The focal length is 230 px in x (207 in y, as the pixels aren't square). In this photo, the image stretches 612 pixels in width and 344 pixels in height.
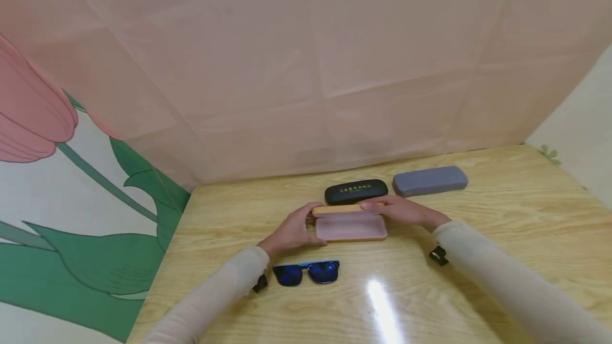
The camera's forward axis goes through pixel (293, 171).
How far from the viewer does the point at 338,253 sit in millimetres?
503

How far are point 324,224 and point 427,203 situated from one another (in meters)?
0.255

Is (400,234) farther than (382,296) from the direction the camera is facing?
Yes

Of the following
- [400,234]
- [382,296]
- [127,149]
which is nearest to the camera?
[382,296]

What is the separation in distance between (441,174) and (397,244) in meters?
0.226

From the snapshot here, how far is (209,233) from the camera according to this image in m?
0.621

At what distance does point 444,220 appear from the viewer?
416 mm

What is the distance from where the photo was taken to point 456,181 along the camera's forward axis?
53.8 cm

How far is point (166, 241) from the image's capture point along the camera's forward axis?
61.4cm

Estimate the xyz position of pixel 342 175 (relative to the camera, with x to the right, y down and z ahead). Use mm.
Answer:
(145, 14, 674)

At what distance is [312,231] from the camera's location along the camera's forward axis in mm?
554

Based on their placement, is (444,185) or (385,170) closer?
(444,185)

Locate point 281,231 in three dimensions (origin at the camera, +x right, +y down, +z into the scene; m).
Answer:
(-0.027, 0.144, 0.485)

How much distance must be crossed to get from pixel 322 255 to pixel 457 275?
25.5cm

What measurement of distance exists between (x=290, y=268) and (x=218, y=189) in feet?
1.290

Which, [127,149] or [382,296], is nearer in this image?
[382,296]

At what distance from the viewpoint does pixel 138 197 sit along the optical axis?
1.812 ft

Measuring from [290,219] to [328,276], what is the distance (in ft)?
0.488

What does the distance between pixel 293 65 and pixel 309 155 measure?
0.266 meters

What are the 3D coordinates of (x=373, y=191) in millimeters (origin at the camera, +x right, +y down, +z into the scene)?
(200, 56, 570)

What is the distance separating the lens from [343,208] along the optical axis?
0.492 m

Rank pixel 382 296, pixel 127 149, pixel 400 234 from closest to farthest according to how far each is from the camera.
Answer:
pixel 382 296
pixel 400 234
pixel 127 149

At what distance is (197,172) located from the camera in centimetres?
68.8
